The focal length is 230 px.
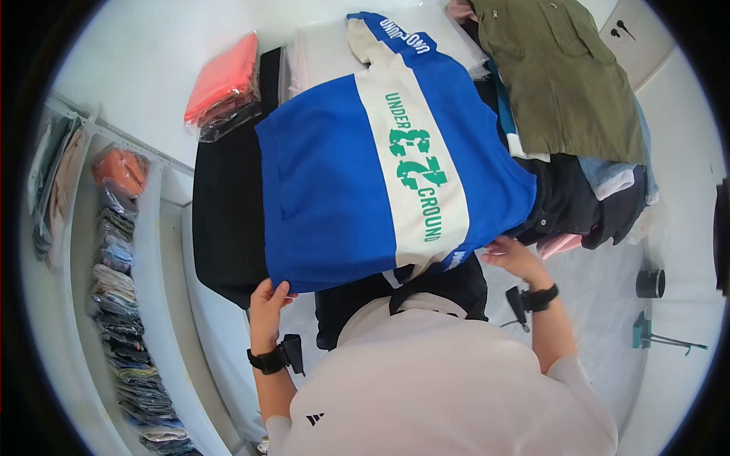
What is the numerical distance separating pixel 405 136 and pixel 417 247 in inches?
7.42

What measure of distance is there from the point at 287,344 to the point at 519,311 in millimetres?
418

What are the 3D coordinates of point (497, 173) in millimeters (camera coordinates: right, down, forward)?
(199, -106, 340)

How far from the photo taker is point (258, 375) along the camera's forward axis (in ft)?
0.970

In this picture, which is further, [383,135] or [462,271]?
[462,271]

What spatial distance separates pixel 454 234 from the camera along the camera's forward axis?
375mm

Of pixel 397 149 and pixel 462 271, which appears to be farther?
pixel 462 271

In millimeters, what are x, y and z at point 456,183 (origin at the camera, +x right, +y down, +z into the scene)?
(126, -86, 350)

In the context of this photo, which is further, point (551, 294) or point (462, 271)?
point (462, 271)

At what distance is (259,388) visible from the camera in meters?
0.294

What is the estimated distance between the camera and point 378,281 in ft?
2.039

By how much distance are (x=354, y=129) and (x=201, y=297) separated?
1.121 metres

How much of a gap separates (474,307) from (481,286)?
0.254 ft

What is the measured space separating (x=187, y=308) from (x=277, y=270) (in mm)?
1165

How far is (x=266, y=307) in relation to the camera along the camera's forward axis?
335mm

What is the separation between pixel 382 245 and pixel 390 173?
0.115 metres

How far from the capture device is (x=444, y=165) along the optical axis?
0.360 meters

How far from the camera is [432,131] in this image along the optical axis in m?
0.368

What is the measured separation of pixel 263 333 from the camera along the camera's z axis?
31.6 cm

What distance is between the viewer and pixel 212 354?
883mm

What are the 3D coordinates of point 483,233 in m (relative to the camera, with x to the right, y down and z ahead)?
(0.185, -0.006, 0.378)
